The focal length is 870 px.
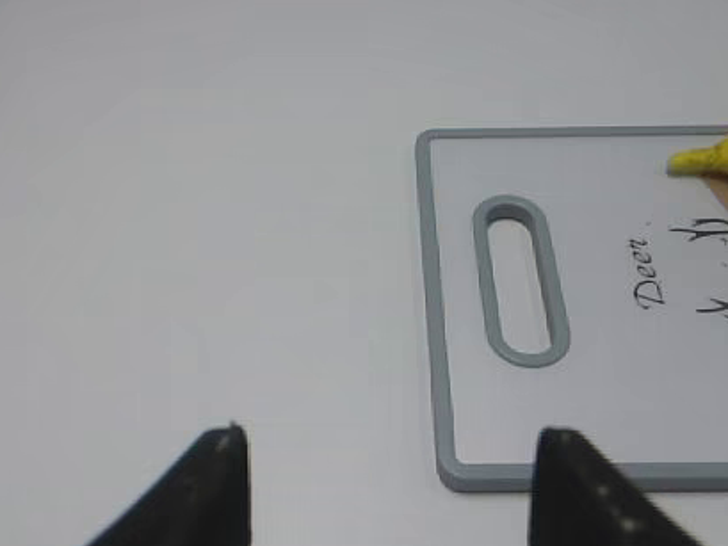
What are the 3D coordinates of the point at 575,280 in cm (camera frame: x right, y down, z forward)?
(10.8, 0.4, 44.4)

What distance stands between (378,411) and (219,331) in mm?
91

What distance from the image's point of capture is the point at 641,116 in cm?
53.3

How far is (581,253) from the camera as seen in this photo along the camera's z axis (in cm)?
45.5

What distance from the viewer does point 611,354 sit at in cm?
41.3

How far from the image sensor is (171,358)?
42.3 cm

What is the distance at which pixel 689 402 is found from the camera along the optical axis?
1.298 ft

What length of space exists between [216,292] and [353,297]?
0.071 metres

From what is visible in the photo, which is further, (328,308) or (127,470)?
(328,308)

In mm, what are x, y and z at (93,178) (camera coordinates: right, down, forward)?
(-157, -55, 508)

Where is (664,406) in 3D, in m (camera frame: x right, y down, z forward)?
(0.136, 0.060, 0.395)

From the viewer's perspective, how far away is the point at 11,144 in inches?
20.88

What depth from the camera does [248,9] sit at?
2.041ft

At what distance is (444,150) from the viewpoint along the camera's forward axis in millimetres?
511

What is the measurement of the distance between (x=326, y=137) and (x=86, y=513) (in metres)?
0.259

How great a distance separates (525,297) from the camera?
1.441 feet

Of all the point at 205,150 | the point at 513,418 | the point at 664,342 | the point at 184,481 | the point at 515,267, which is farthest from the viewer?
the point at 205,150

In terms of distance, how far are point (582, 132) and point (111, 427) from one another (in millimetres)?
312

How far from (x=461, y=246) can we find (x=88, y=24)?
0.331 metres

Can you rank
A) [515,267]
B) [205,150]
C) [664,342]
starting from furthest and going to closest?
[205,150]
[515,267]
[664,342]

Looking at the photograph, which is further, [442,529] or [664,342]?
[664,342]

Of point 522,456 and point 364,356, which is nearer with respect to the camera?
point 522,456

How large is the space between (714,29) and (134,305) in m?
0.423
